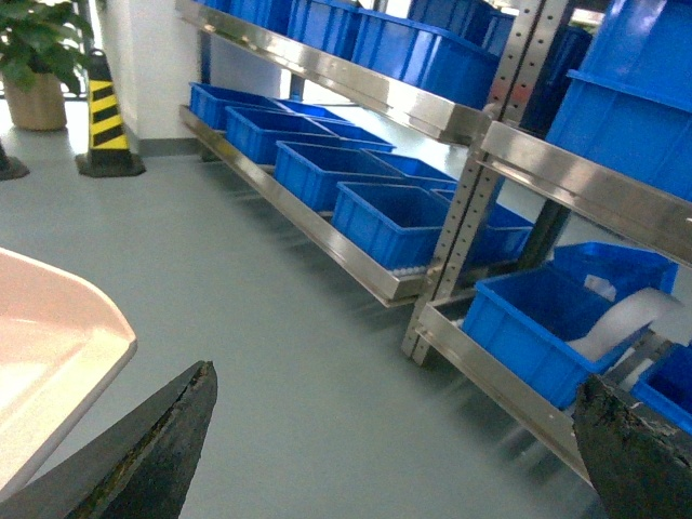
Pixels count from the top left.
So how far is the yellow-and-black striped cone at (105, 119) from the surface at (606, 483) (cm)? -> Estimated: 281.3 centimeters.
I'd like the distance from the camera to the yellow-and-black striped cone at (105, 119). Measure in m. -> Its depth is about 2.363 meters.
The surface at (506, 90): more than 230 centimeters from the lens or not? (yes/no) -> No
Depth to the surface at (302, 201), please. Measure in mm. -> Looks like 1766 millimeters.
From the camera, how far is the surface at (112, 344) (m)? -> Roughly 0.234 meters from the viewpoint.
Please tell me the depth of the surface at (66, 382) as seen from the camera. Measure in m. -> The depth is 0.211 meters.
